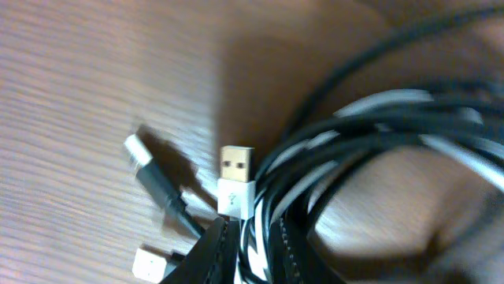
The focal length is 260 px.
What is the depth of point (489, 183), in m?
0.096
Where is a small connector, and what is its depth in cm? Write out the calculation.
Pixel: (235, 185)
Edge pixels: (236, 146), (236, 217)
Size in pixels = 217 - 146 = 71 px
Real size ~ 2.6 cm
Distance from the camera = focal length * real size / size in pixels = 260 * 2.6 / 71 = 9.5 cm
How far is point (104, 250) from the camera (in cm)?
12.4
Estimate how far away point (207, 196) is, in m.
0.110
